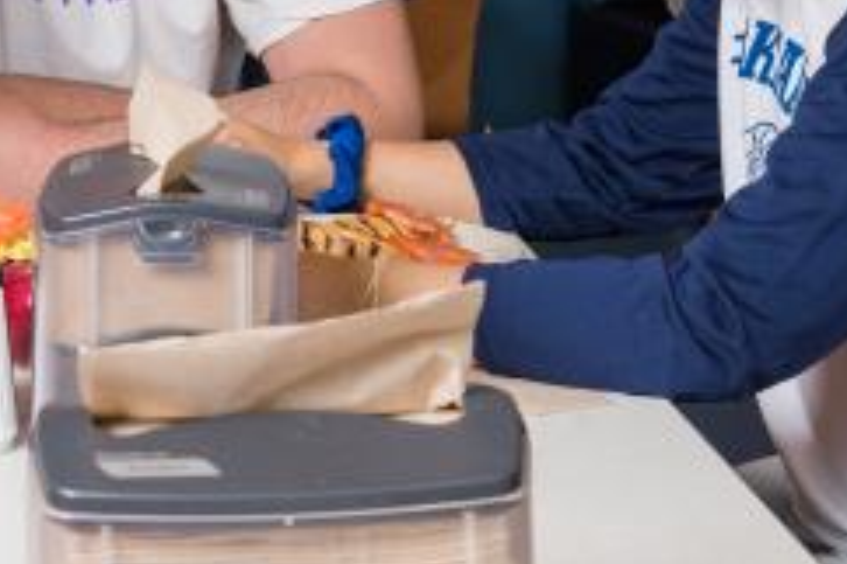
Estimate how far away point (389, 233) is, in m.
2.023
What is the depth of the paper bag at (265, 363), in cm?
119.0
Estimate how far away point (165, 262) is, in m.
1.584
